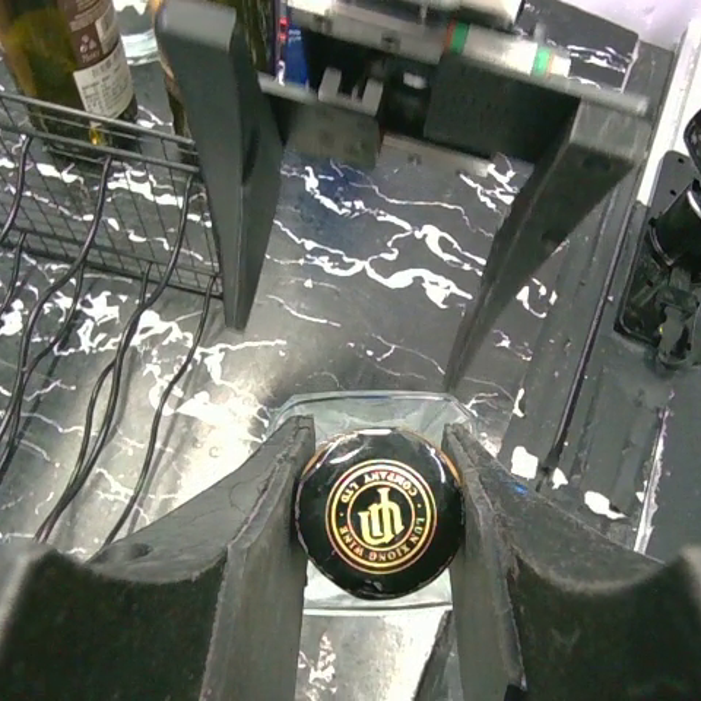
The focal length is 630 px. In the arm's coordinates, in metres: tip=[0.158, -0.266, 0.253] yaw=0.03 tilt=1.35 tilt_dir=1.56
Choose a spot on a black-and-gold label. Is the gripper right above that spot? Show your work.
Black-and-gold label: at (380, 504)
Going straight down, the gripper lands at: (311, 576)
Offset right in the picture ≈ -0.005 m (measured in the arm's xy plane; from this camera angle, the point appears right of the landing spot)
Offset up in the picture ≈ -0.026 m (measured in the arm's xy plane; from this camera angle, the point appears above the landing spot)
Picture right, in the arm's axes = (cos(yaw), sin(yaw)) = (cos(0.03), sin(0.03)) = (1.000, 0.030)
Picture up, in the arm's axes = (-sin(yaw), cos(yaw)) = (-0.030, 1.000)
Move = offset right × picture right + offset up × picture up = -0.005 × (1.000, 0.030) + (-0.026) × (-0.030, 1.000) = (-0.004, -0.026) m
Target = tip + move = (0.158, -0.266) + (-0.004, -0.026) = (0.154, -0.292) m
Distance to move = √((-0.004)² + (-0.026)²) = 0.026 m
Lined up (within 0.02 m)? 0.026 ≥ 0.02, so no
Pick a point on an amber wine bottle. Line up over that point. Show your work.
Amber wine bottle: at (57, 35)
Going straight down, the gripper lands at: (311, 576)
Offset right in the picture ≈ -0.171 m
Offset up in the picture ≈ 0.277 m
Picture right, in the arm's axes = (cos(yaw), sin(yaw)) = (cos(0.03), sin(0.03)) = (1.000, 0.030)
Picture up, in the arm's axes = (-sin(yaw), cos(yaw)) = (-0.030, 1.000)
Move = offset right × picture right + offset up × picture up = -0.171 × (1.000, 0.030) + 0.277 × (-0.030, 1.000) = (-0.179, 0.272) m
Target = tip + move = (0.158, -0.266) + (-0.179, 0.272) = (-0.021, 0.006) m
Distance to move = √((-0.179)² + 0.272²) = 0.326 m
Lined up before moving (within 0.02 m)? 0.326 ≥ 0.02, so no
